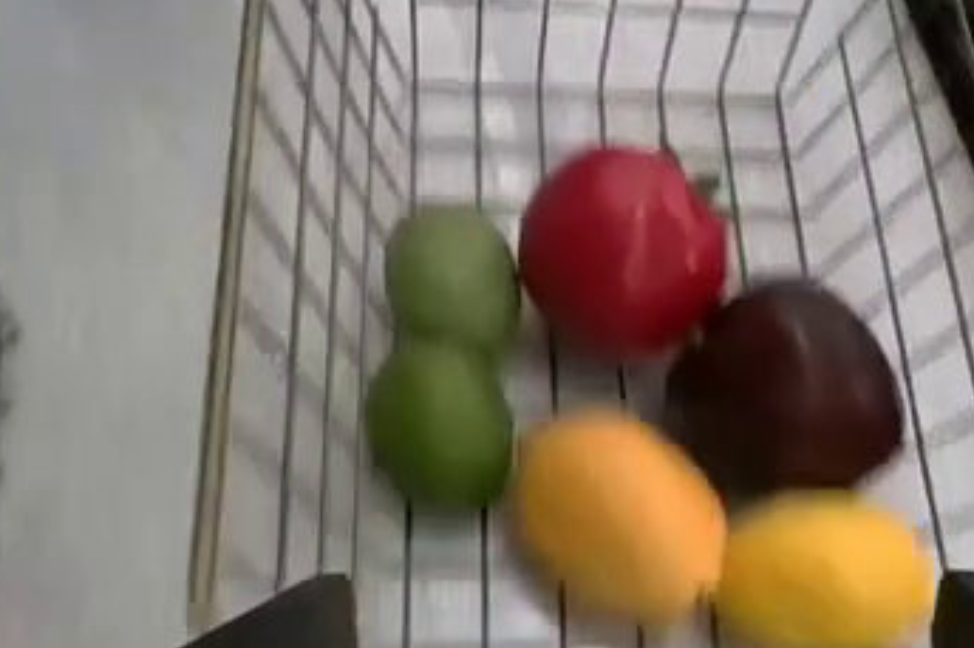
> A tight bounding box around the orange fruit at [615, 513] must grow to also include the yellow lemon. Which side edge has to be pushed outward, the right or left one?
right
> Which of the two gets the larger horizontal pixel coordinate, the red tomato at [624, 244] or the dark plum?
the dark plum
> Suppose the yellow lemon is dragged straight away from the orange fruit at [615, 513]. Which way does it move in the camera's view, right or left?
right
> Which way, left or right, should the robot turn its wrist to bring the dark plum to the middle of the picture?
right
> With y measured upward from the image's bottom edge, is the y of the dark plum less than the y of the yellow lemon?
no
